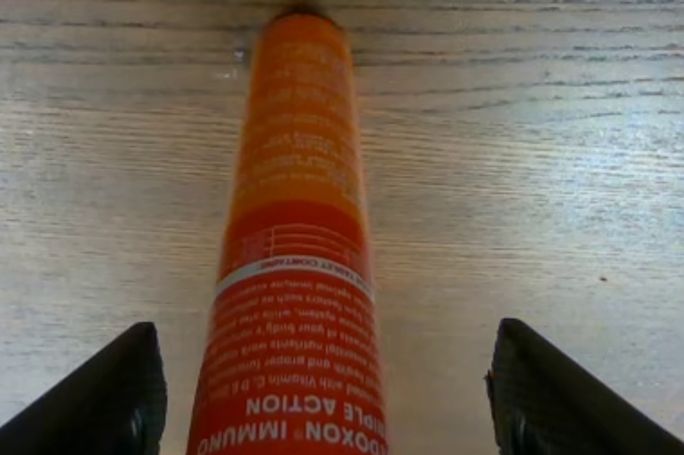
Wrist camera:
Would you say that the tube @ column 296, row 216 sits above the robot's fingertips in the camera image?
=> Yes.
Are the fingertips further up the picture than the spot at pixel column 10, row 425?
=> Yes.
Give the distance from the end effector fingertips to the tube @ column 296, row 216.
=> The straight-line distance between the gripper tips and the tube @ column 296, row 216 is 23 millimeters.
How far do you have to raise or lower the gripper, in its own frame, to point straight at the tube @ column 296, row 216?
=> The up/down move of the end effector in its own frame that lines it up with the tube @ column 296, row 216 is 20 millimeters up.
